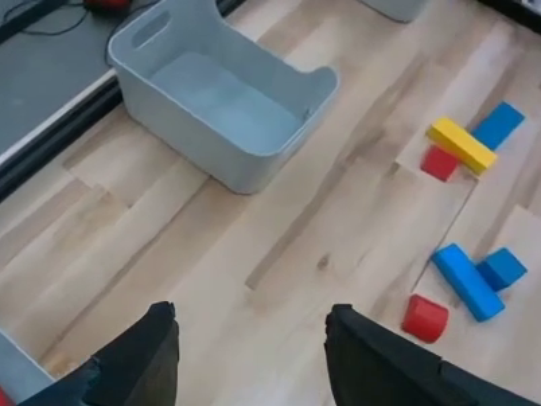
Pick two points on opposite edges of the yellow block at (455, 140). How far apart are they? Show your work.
Actual size ≈ 7.5 cm
Opposite edges: (434, 124), (489, 166)
Apparent size = √((489 − 434)² + (166 − 124)²) = 69 px
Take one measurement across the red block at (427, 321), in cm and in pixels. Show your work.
Actual size ≈ 3.4 cm
Opposite edges: (406, 311), (442, 329)
Apparent size = √((442 − 406)² + (329 − 311)²) = 40 px
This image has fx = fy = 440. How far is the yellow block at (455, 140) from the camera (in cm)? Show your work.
Depth = focal length × actual size / apparent size = 440 × 7.5 / 69 = 47.8 cm
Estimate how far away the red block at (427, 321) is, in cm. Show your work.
Depth = focal length × actual size / apparent size = 440 × 3.4 / 40 = 37.4 cm
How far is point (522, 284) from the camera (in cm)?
43.1
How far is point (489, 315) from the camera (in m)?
0.40
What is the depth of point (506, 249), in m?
0.41
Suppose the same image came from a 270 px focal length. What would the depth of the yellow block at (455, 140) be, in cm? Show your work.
Depth = focal length × actual size / apparent size = 270 × 7.5 / 69 = 29.3 cm
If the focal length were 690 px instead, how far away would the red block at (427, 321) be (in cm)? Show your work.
Depth = focal length × actual size / apparent size = 690 × 3.4 / 40 = 58.6 cm
